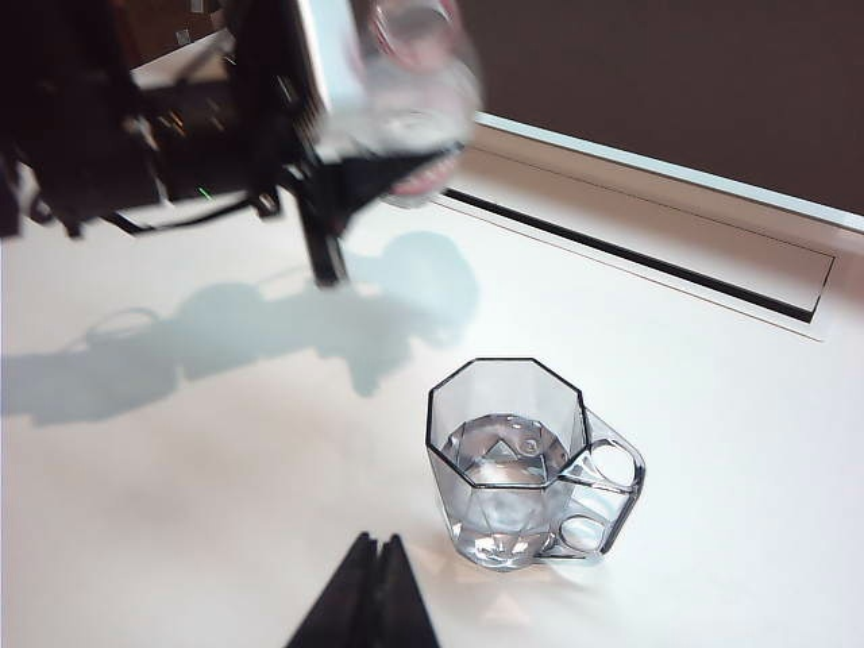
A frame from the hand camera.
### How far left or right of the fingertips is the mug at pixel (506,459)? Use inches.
1.8 inches to the right, roughly.

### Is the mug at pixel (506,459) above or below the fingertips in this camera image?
In the camera image, the mug at pixel (506,459) is above the fingertips.

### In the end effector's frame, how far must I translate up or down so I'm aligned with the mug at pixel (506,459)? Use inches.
You'd move 7.2 inches down.

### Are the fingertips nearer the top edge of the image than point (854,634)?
Yes.

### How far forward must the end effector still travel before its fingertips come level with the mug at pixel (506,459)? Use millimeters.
Close to 211 millimeters.

